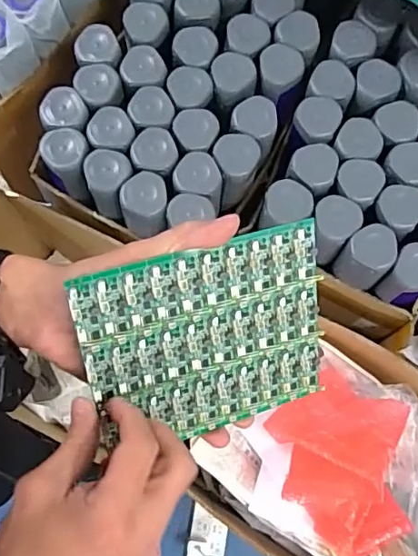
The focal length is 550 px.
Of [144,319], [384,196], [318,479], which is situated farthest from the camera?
[384,196]

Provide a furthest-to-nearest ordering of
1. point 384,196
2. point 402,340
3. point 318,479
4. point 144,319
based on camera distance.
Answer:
1. point 402,340
2. point 384,196
3. point 318,479
4. point 144,319

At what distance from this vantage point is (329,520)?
89.5 cm

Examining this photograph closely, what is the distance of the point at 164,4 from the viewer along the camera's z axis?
110.1 cm

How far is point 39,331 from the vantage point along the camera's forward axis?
1.179 ft

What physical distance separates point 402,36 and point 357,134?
0.23 m

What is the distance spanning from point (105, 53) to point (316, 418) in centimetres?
77.6

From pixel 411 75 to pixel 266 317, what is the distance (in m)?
0.85

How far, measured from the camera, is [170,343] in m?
0.36

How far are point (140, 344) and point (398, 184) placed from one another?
2.520 feet

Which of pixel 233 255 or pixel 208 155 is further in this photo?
pixel 208 155

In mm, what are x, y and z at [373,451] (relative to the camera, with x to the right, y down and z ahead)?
(269, 287, 883)

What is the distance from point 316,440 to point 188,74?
0.70 m

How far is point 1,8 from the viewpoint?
3.502ft

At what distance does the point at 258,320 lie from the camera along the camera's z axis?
1.251 ft

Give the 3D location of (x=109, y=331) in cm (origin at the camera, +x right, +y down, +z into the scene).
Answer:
(-6.2, 3.4, 33.9)

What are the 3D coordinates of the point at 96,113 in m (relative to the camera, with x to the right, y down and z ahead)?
(-0.203, -0.292, 1.024)

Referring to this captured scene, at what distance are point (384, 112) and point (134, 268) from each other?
849 mm

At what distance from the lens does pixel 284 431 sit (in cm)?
97.1

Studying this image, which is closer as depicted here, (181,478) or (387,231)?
(181,478)

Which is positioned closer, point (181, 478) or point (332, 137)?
point (181, 478)

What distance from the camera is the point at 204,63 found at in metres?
1.06

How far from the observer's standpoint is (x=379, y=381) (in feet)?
3.43
